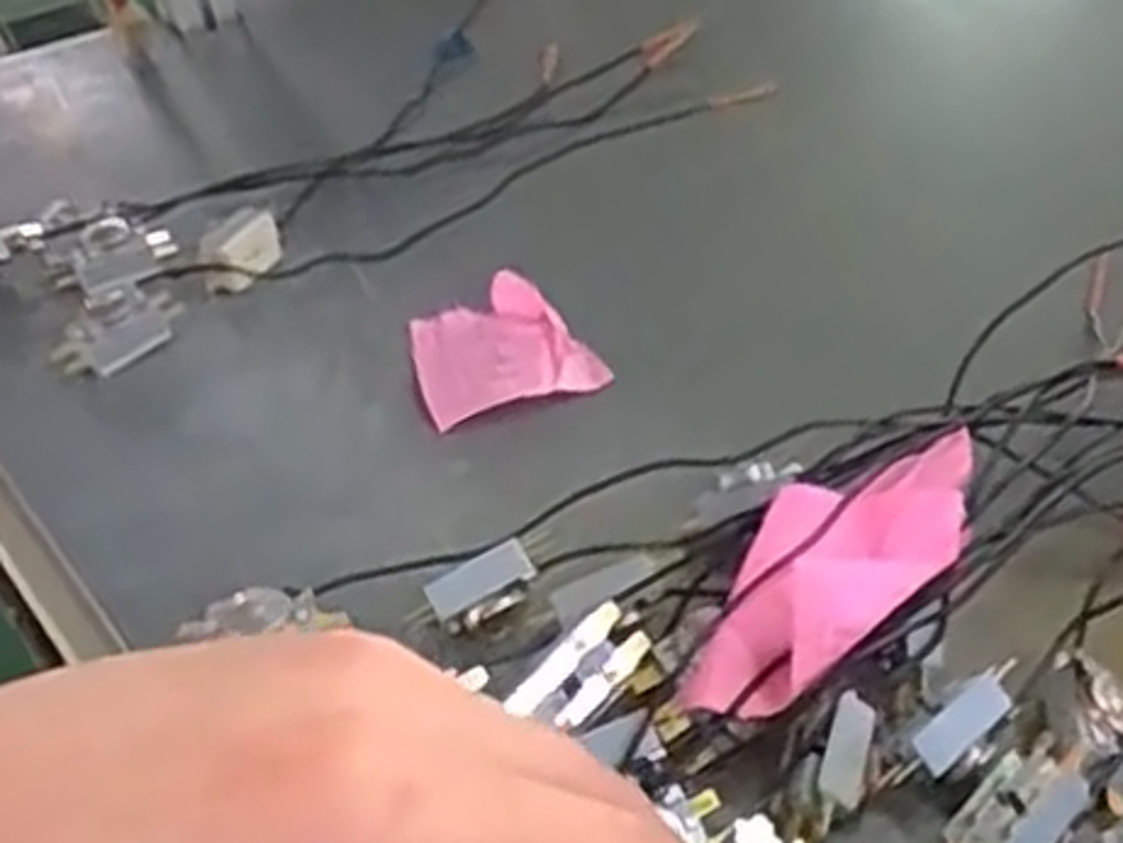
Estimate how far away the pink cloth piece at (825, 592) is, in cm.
51.2
